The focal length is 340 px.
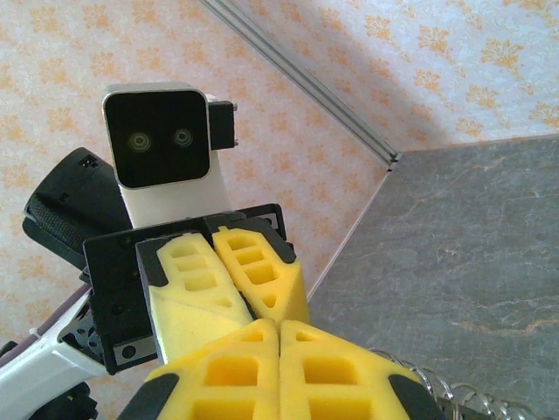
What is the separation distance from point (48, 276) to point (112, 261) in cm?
71.5

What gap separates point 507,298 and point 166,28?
31.09 inches

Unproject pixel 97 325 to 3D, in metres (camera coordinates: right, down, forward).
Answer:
(-0.081, 0.052, 0.149)

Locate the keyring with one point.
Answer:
(446, 384)

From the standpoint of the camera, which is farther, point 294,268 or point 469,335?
point 469,335

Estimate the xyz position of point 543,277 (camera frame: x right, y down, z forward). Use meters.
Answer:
(0.308, 0.083, 0.400)

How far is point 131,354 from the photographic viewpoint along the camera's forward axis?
6.20 inches

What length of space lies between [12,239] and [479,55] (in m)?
0.893

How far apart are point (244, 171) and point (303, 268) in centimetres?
29.0

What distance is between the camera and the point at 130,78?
71.9cm

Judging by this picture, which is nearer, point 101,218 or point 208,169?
point 208,169

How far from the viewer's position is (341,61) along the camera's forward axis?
689 mm

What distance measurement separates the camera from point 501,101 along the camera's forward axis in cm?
52.1

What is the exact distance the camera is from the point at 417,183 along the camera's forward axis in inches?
28.07

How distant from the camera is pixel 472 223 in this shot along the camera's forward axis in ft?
1.745

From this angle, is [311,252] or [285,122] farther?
[311,252]

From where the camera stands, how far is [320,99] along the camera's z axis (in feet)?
2.714

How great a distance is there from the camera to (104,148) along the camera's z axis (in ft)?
2.355
